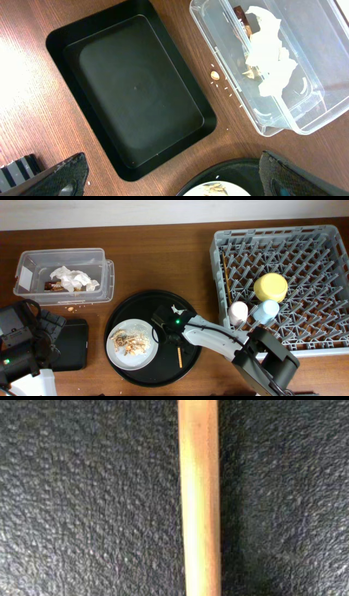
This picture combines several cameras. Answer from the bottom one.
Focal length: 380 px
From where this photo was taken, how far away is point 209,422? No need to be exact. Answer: Approx. 3 inches.
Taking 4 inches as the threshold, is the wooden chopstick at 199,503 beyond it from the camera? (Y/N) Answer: N.
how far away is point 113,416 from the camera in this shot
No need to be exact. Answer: Approx. 3 inches.
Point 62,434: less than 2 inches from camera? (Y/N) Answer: N.
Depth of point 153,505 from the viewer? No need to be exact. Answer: Approx. 3 inches.
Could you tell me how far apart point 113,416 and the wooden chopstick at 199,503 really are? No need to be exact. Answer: Approx. 1 inch.
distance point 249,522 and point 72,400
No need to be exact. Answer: Approx. 2 inches.
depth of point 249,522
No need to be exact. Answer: Approx. 3 inches.
